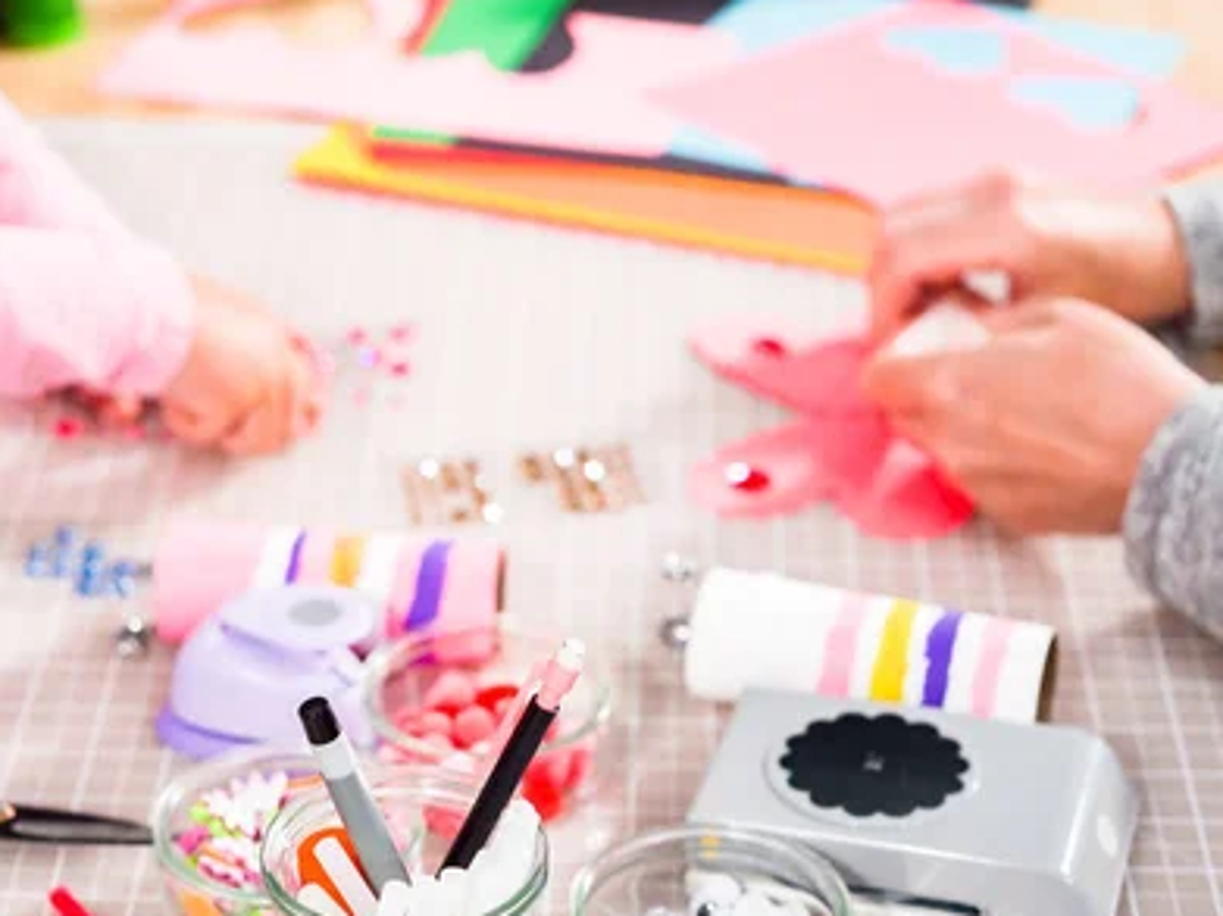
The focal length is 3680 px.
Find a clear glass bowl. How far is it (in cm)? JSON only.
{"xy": [502, 673], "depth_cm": 130.4}
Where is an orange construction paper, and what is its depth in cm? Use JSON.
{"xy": [614, 204], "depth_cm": 164.6}
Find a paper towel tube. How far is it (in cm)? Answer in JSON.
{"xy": [861, 648], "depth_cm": 128.4}
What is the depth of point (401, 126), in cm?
169.9
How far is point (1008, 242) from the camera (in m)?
1.512
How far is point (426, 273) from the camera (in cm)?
159.3
